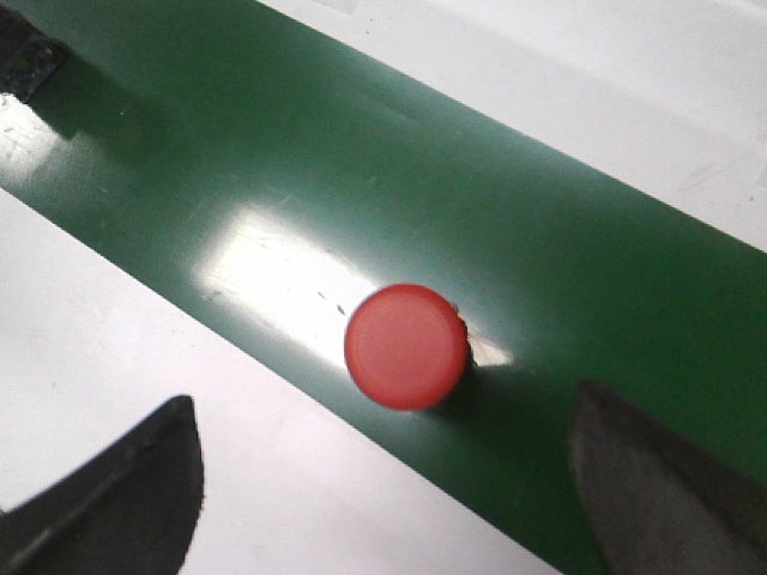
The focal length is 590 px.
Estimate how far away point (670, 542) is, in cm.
8.0
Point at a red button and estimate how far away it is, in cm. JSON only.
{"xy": [405, 346], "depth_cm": 16.1}
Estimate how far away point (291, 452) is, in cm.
32.3
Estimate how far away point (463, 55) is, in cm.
34.9
